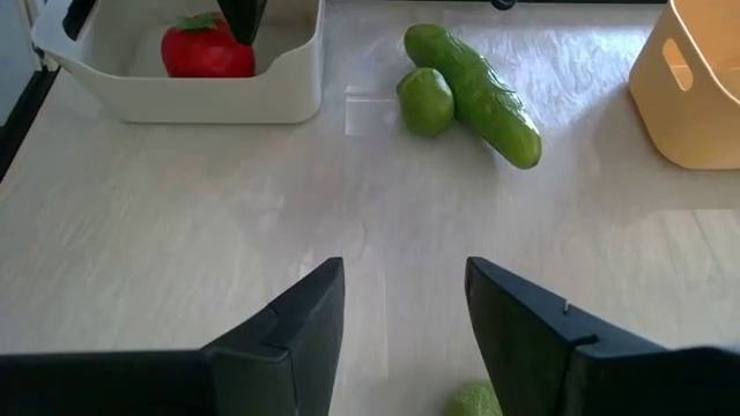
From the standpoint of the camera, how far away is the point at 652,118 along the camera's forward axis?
31.5cm

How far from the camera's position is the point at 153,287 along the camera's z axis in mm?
261

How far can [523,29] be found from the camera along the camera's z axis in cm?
39.1

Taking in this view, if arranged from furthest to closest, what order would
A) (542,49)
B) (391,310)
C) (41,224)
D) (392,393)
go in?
(542,49)
(41,224)
(391,310)
(392,393)

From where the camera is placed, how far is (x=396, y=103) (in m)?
0.34

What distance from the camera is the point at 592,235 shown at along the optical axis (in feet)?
0.94

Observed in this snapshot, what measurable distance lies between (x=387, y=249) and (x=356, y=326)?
0.196 feet

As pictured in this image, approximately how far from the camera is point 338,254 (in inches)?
10.80

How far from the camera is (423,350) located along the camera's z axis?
0.804 feet

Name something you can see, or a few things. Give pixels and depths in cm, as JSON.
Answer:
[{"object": "shiny counter", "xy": [185, 208], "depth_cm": 28.9}]

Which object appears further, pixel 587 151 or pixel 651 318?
pixel 587 151

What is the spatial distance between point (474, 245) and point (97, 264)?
10.82 inches

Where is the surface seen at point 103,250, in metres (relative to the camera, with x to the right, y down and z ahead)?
(-0.200, 0.030, 0.273)

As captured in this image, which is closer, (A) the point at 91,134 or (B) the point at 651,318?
(B) the point at 651,318

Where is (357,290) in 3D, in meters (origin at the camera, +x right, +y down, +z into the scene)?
(-0.013, 0.057, 0.262)

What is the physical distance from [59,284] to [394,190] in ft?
0.82

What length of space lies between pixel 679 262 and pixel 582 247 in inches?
2.83

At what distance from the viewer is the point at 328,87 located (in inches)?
13.74
